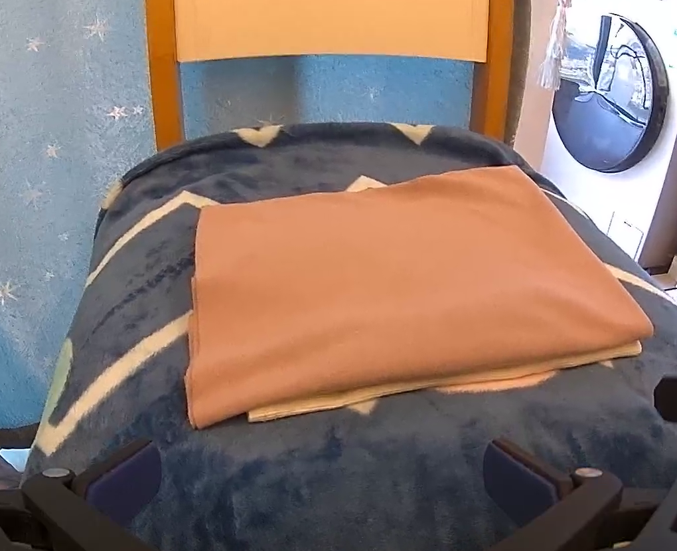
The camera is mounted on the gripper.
Tell me if pixel (63,417) is nearer to the camera than 8.9 centimeters. True or false?
Answer: false
How much more distant than pixel (360,529) is pixel (6,465) in centimeters?
Answer: 29.1 centimeters
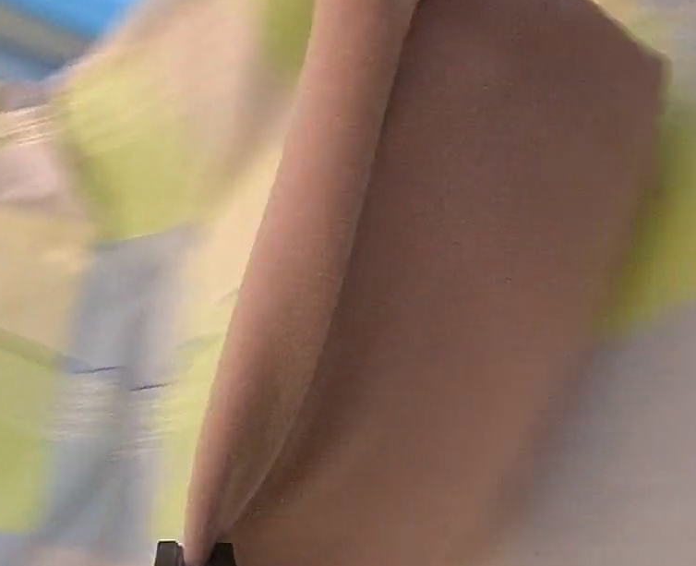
Tell me if pixel (631,285) is nearer to the camera than 10 centimeters. True or false?
Answer: false
How much more distant than pixel (621,297) is pixel (282,36) in centimeters?
Answer: 27.3 centimeters
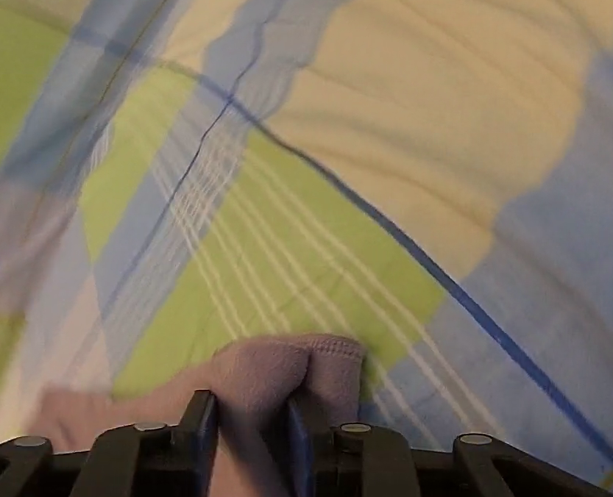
Tell me if pixel (541,321) is nearer to the camera than 20 centimeters. True or false?
Answer: true
How much more distant than pixel (143,437) is pixel (455,409) in centimeters?
Answer: 4.9 centimeters
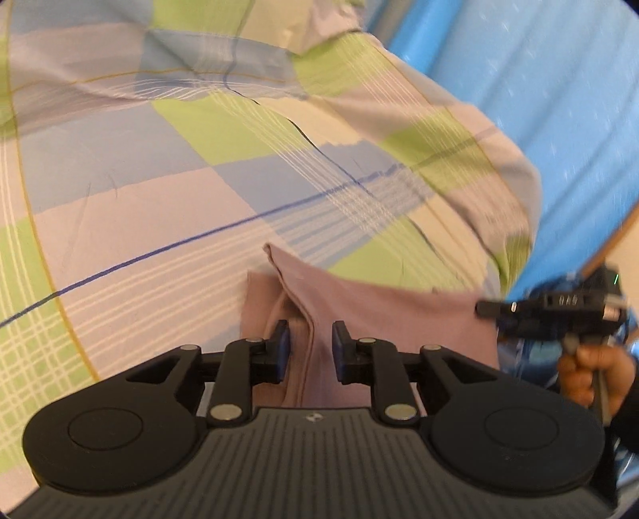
Tell me if pixel (286,300) is nearer to the camera than 25 centimeters. True or false?
Answer: true
How much more distant than pixel (212,296) is pixel (356,141) in centimeters?
Answer: 28.0 centimeters
